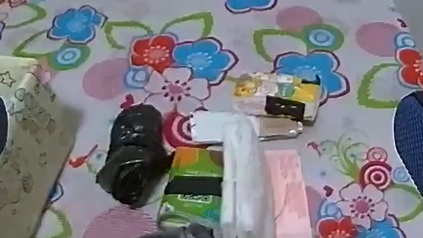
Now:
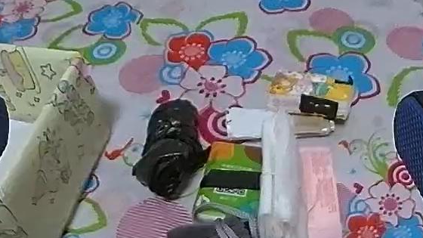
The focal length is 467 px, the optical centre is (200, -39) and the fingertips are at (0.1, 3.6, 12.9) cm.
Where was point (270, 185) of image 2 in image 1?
[231, 192]
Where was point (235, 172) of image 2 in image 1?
[199, 178]
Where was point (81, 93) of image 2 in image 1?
[41, 100]
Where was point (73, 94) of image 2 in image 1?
[32, 101]
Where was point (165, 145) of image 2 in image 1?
[126, 152]
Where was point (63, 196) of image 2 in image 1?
[26, 207]
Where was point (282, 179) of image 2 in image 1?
[244, 186]
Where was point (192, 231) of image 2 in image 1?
out of view
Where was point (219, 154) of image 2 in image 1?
[183, 160]
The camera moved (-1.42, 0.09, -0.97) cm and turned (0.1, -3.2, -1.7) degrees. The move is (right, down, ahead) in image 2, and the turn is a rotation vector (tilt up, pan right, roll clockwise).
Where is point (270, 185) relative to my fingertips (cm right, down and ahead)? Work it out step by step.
Same point in image 1: (231, 192)
Lens distortion: too large to triangulate
Depth ≈ 25.5 cm
Right of the camera ≈ 4.2 cm
Down from the camera ≈ 13.5 cm
From the fingertips = (right, down, depth) - fingertips = (4.2, 13.5, 25.5) - (0.1, 3.6, 12.9) = (4.1, 9.9, 12.6) cm
Would the fingertips close on that exact spot? no
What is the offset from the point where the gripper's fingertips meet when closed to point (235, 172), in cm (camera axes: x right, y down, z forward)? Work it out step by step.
Same point in image 1: (199, 178)
Lens distortion: too large to triangulate
Depth ≈ 32.4 cm
Right of the camera ≈ 2.6 cm
Down from the camera ≈ 15.9 cm
From the fingertips = (right, down, depth) - fingertips = (2.6, 15.9, 32.4) - (0.1, 3.6, 12.9) = (2.5, 12.3, 19.5) cm
Would the fingertips close on that exact spot? no
